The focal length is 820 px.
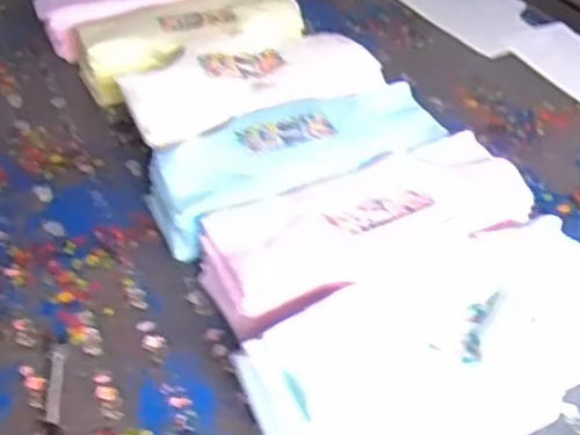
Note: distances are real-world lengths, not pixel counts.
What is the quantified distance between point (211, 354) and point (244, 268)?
3.21 inches

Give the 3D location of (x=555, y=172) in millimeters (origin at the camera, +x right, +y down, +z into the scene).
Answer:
(284, -48, 858)

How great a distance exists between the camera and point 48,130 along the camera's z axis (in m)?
0.976

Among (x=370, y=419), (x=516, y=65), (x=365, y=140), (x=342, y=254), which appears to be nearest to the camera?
(x=370, y=419)

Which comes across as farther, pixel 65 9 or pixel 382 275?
pixel 65 9

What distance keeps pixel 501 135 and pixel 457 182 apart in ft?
0.696

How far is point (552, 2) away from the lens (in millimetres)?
1167

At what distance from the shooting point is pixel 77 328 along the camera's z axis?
73.4cm

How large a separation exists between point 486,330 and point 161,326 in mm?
289

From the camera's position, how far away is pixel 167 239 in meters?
0.797

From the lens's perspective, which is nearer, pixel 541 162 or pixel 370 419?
pixel 370 419

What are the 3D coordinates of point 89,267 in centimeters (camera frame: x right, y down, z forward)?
(-19.1, 4.8, 80.1)

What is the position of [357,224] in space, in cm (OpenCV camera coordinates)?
(5.8, 0.6, 69.9)

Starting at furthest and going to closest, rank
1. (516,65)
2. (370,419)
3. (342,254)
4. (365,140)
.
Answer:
1. (516,65)
2. (365,140)
3. (342,254)
4. (370,419)

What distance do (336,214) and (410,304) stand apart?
0.124m

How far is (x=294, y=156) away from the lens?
0.817 m

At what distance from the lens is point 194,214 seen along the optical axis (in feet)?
2.490

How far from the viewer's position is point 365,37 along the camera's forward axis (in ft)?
3.659

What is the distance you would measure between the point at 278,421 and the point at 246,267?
0.145m

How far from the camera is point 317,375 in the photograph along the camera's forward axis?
1.960 ft

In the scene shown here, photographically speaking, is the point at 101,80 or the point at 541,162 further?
the point at 101,80

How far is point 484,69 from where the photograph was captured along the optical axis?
1042 millimetres

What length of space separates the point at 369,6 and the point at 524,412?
0.749 metres
